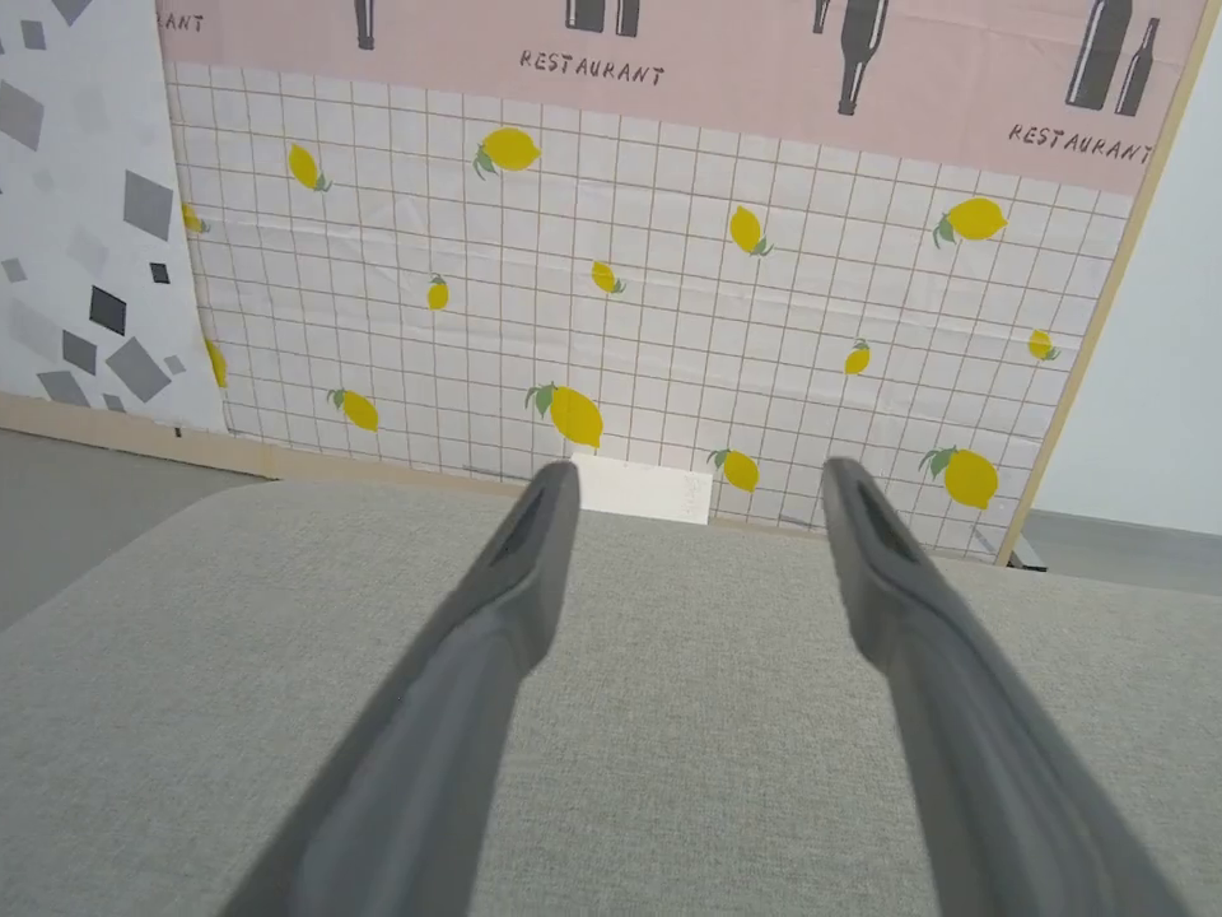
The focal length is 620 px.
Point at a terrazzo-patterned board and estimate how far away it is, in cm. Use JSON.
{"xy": [707, 233], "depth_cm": 81.3}
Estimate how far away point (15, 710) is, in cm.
24.7
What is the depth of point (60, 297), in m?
0.944
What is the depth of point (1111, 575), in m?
1.088
